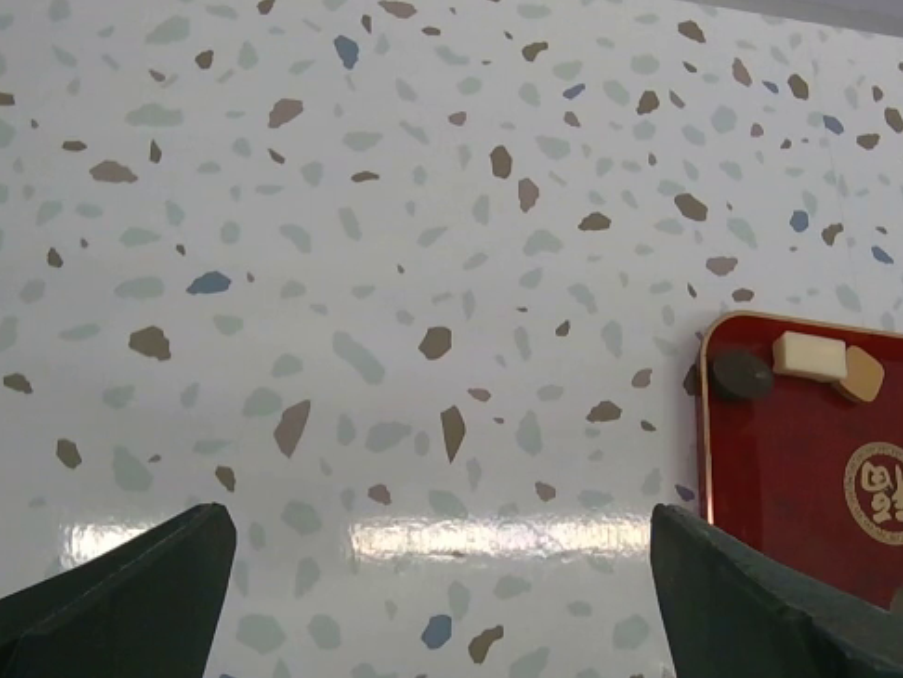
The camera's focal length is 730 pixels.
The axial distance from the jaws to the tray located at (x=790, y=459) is 14.7 cm.
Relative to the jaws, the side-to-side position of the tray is 17.3 cm right.
